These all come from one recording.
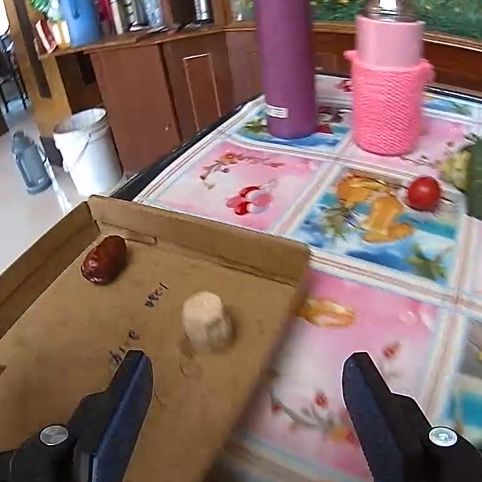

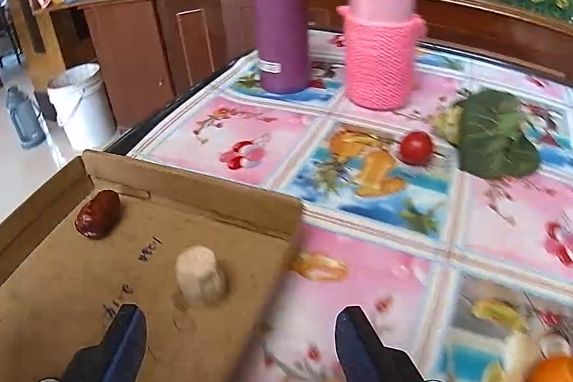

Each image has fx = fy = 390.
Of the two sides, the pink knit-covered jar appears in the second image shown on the right.
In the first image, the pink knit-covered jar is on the right.
